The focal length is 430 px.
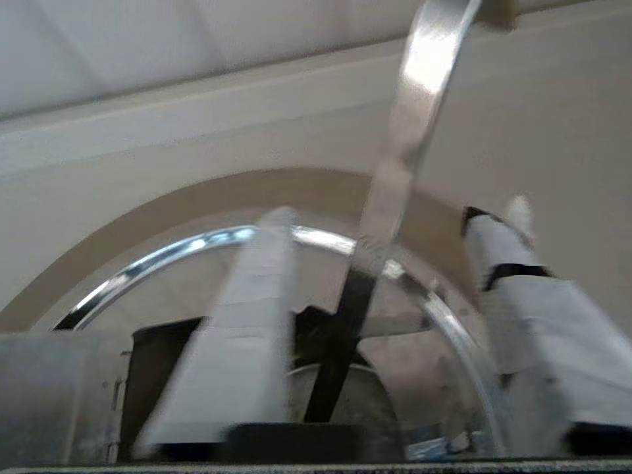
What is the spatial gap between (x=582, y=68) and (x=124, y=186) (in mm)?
267

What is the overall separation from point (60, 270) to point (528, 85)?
0.879 ft

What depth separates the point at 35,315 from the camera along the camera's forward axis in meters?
0.215

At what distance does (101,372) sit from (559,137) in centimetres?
24.3

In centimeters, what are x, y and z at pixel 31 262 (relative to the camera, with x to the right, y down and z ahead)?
(-15.4, 1.4, 24.1)

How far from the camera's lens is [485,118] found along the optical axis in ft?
0.728

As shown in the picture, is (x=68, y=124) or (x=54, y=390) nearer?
(x=54, y=390)

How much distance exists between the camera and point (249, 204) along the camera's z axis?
22.2cm

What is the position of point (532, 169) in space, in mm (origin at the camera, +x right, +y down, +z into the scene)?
(107, -33, 201)

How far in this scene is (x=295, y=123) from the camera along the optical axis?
0.249m

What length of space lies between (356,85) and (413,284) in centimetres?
12.0

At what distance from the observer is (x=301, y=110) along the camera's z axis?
9.76 inches

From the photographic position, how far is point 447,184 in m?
0.209

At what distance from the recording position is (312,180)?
0.221m

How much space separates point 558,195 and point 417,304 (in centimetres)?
8.7

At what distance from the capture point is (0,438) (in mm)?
169

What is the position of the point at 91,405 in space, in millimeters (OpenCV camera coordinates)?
(-92, 70, 180)

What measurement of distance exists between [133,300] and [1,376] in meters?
0.057

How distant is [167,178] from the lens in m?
0.249

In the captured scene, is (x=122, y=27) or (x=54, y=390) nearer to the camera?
(x=54, y=390)

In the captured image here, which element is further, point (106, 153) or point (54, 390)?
point (106, 153)
